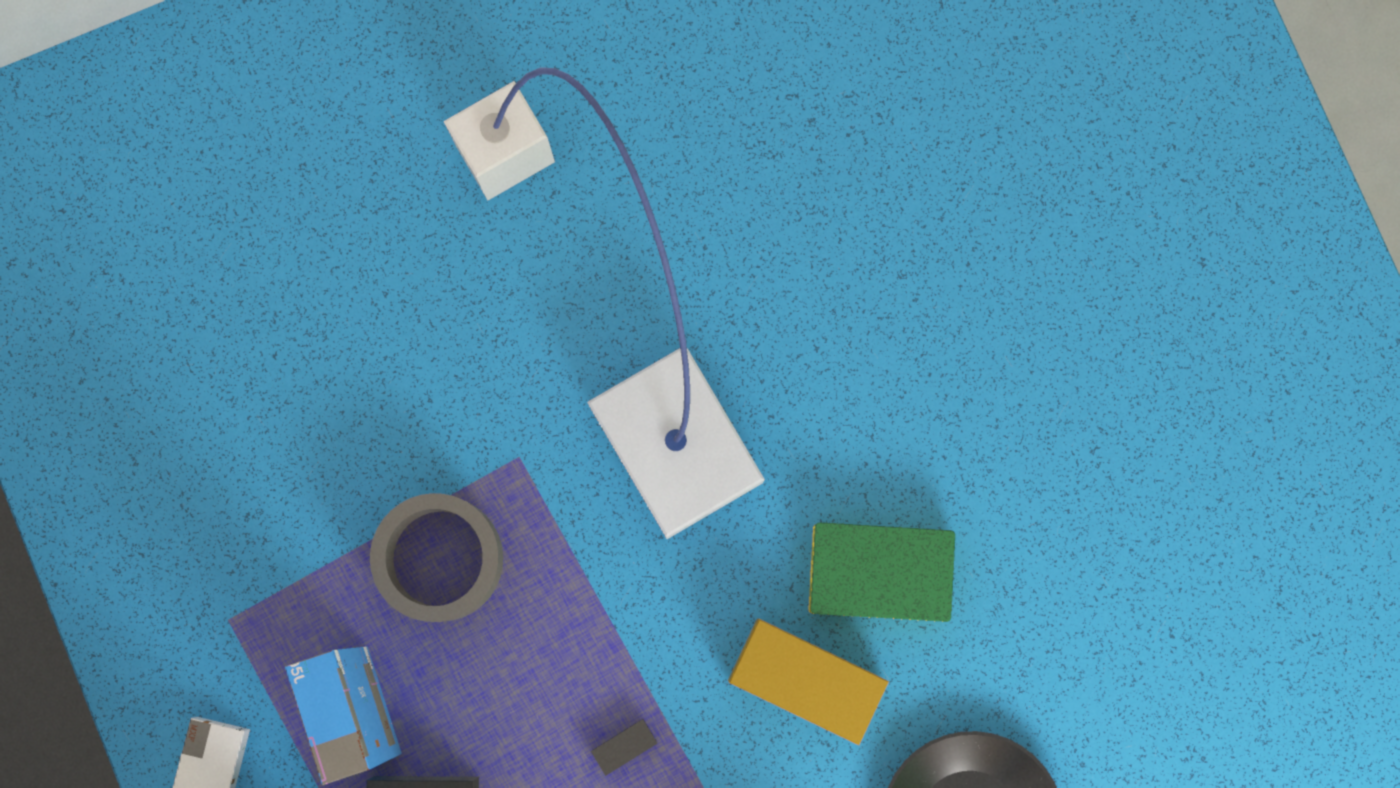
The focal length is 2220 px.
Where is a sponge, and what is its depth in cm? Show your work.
Pixel: (882, 572)
Edges: (811, 567), (952, 576)
Size in the image = √((952 - 811)² + (576 - 567)²) = 141 px
Real size ≈ 11.1 cm
Depth = focal length × real size / size in the image = 2220 × 11.1 / 141 = 174.8 cm
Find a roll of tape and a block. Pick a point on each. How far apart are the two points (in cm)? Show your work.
Roll of tape: pixel (387, 549), depth ≈ 173.7 cm
Block: pixel (808, 681), depth ≈ 171.4 cm
Gap in the image plane ≈ 34.4 cm
Depth gap = 173.7 - 171.4 = 2.3 cm
Distance = √(gap in the image plane² + depth gap²) = √(34.4² + 2.3²) = 34.5 cm
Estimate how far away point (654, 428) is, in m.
1.74
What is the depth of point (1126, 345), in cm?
179.7
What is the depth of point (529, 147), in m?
1.71
